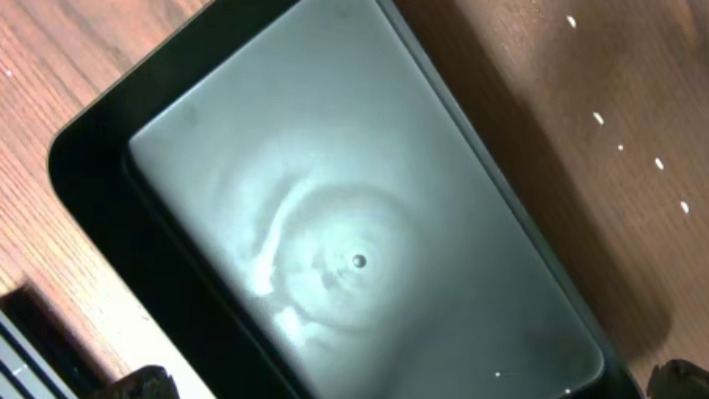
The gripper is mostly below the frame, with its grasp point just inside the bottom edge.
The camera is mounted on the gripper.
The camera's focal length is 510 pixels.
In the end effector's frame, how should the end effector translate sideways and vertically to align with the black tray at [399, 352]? Go 0.2 inches left and 4.9 inches down.
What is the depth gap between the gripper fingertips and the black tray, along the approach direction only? 5.9 inches along the approach axis.
